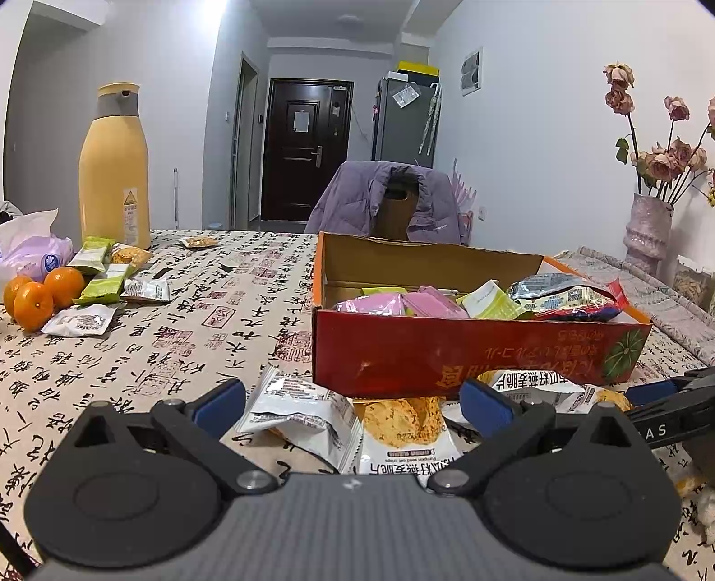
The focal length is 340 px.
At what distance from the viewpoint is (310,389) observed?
0.207 metres

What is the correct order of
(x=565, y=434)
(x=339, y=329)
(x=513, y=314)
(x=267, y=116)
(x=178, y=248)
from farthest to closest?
(x=267, y=116) → (x=178, y=248) → (x=513, y=314) → (x=339, y=329) → (x=565, y=434)

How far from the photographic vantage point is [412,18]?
2.569m

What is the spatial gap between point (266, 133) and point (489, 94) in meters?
3.434

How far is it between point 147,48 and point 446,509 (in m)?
3.366

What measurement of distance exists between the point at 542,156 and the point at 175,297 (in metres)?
1.541

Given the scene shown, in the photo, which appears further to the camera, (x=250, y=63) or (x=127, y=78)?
(x=250, y=63)

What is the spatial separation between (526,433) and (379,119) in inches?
126.89

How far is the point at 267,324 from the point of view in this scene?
322 mm

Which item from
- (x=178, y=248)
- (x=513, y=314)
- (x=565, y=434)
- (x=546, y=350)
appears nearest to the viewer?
(x=565, y=434)

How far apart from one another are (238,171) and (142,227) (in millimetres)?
3415

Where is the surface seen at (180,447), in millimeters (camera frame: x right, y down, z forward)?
(-42, 37, 66)

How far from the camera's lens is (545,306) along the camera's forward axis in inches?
10.71

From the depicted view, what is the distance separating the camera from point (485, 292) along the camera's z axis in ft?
1.110

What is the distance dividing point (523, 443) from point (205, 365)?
241mm

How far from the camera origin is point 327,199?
1.258 meters

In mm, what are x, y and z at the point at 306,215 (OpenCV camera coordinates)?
(-743, -1091, 4778)

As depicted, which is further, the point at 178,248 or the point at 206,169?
the point at 206,169

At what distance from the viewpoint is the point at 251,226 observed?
415.4 cm

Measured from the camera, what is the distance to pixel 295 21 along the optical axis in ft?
10.035

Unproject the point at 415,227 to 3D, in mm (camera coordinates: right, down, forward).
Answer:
(220, -239, 1251)

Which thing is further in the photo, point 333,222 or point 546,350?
point 333,222

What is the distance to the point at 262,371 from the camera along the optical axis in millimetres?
250
